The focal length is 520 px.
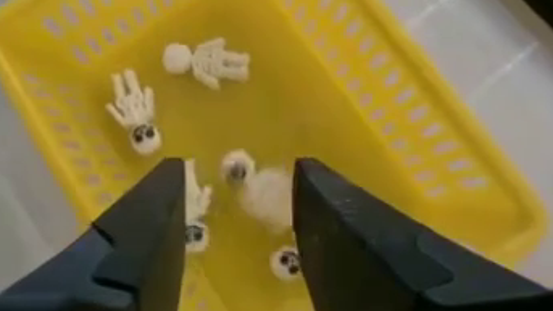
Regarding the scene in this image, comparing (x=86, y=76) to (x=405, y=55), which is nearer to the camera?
(x=405, y=55)

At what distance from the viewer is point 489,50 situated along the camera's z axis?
8.99 inches

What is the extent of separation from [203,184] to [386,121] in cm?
7.3

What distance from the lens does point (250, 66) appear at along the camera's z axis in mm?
214

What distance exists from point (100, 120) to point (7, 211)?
5.5 centimetres

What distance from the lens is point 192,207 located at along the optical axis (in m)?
0.198

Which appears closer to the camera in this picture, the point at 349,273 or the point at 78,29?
the point at 349,273

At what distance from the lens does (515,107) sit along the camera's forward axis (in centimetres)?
22.7

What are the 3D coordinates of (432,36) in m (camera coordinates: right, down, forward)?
(0.065, -0.051, 0.227)

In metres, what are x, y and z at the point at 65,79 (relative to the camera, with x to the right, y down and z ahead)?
(-0.080, -0.029, 0.190)

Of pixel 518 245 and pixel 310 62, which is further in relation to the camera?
pixel 310 62

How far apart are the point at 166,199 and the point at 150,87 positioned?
0.132m

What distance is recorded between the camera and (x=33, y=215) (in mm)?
207

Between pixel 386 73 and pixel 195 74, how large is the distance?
0.073 m

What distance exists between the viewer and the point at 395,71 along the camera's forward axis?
0.177m

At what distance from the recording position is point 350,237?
0.083 m

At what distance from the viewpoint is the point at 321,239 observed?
9.5cm
